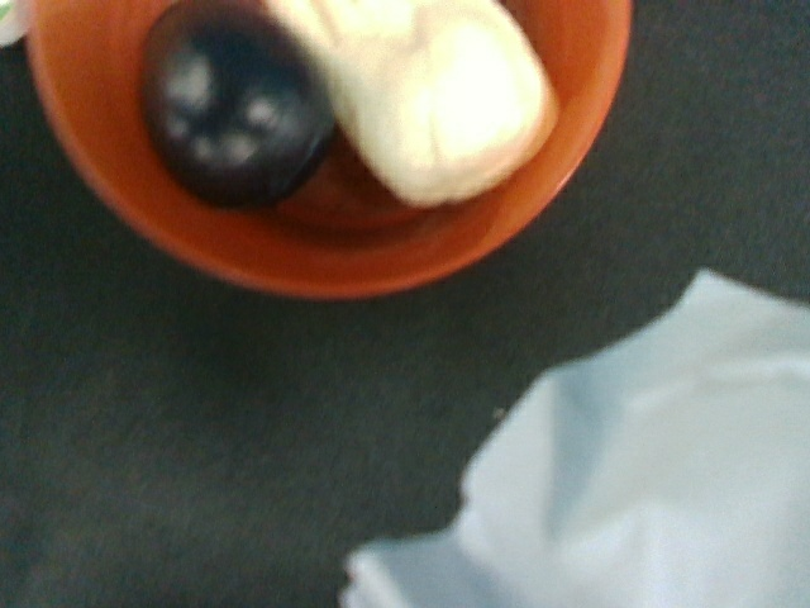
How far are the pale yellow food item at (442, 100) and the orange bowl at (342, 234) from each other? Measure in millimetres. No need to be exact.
Looks like 47 mm.

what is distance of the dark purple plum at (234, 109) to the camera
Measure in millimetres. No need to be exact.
161 mm, roughly.

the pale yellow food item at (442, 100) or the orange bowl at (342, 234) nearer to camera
The pale yellow food item is closer.

